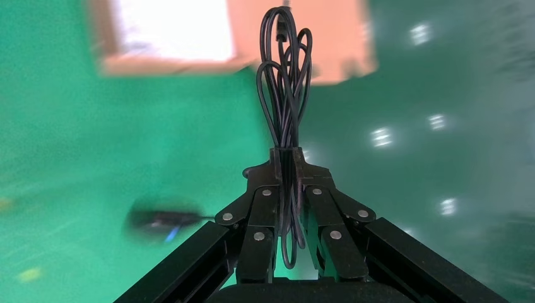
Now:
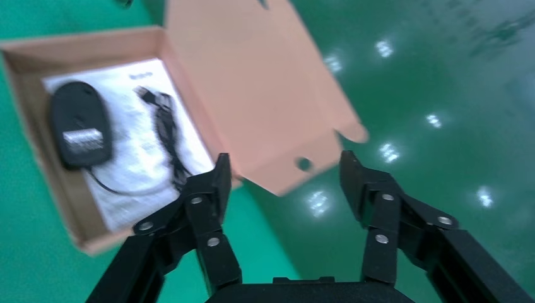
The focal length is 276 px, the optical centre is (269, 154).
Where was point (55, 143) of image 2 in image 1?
out of view
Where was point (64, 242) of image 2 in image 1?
[82, 50]
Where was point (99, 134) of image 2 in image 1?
out of view
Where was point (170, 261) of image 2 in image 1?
on the gripper
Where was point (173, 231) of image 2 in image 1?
on the gripper
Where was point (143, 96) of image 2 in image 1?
out of view
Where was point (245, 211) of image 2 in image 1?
[245, 93]
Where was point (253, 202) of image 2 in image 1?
[254, 89]
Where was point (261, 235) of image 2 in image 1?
[252, 118]
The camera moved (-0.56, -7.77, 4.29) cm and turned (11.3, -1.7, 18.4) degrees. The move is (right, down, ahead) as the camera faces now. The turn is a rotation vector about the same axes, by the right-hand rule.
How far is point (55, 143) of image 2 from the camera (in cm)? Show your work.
In image 1: out of view, so can't triangulate
Depth ≈ 31.8 cm
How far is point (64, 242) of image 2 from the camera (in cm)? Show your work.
In image 1: (82, 50)
Lens distortion: small
Without the rotation = (82, 50) rotated by (-11.3, 1.7, -18.4) degrees = (86, 168)
Parallax in y = 168 - 242 = -74 px
Pixels from centre = 168 - 154 = 14 px
Depth = (focal length · move down - pixels from centre · move ahead) / parallax = (276 · (-7.77) - 14 · 4.29) / (-74) = (-2144.52 - 60.06) / (-74) = -2204.58 / (-74) = 29.8 cm
